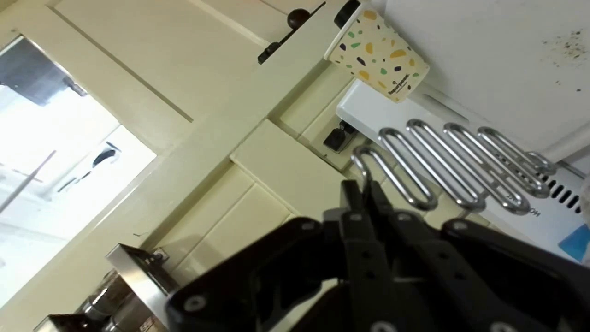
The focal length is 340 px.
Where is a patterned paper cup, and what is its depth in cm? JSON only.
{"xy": [369, 51], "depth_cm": 39.8}
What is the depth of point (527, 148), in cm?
41.4
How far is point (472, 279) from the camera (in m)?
0.088
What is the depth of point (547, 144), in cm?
38.8
